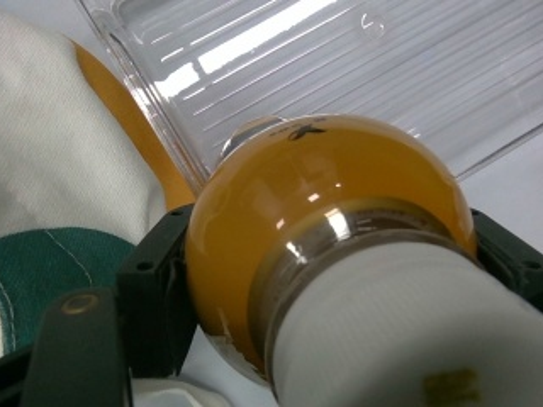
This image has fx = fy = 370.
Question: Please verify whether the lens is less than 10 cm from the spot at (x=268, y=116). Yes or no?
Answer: No.

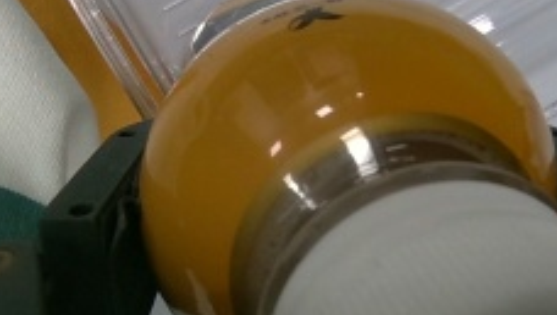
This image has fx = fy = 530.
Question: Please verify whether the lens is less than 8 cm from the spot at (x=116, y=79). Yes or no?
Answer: No.

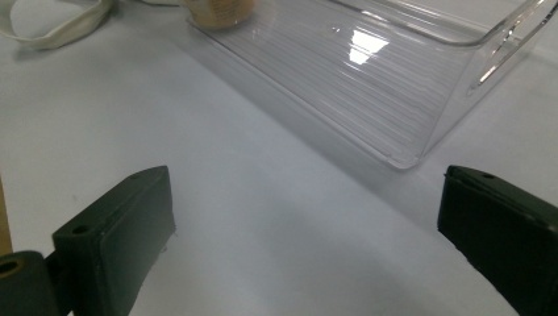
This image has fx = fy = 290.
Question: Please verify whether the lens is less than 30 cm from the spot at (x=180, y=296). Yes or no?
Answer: Yes.

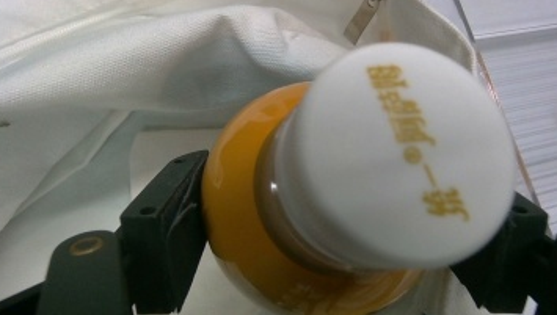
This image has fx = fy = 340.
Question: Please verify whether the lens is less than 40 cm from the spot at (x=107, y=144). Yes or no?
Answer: Yes.

